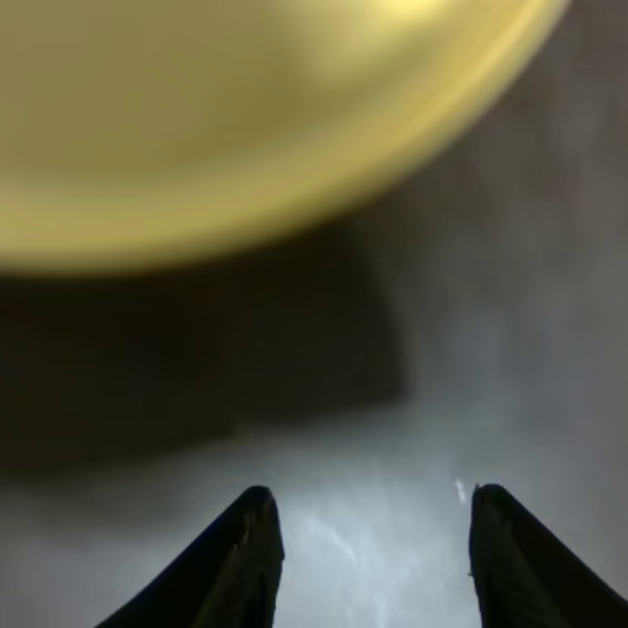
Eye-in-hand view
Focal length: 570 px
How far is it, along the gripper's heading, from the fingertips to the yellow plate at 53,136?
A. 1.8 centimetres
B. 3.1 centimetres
B
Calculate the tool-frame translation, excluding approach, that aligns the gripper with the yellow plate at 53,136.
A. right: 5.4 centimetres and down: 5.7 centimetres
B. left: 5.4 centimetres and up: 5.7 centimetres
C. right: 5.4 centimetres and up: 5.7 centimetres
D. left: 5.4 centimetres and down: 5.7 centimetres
B
